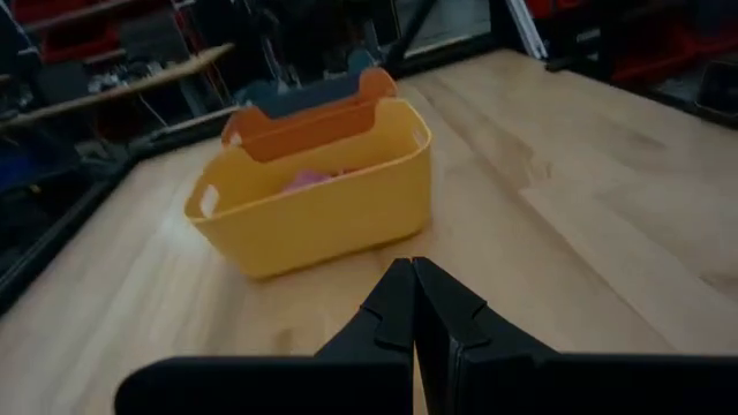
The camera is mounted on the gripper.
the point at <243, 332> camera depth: 280 mm.
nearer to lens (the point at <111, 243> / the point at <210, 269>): The point at <210, 269>.
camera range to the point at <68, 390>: 279 mm.
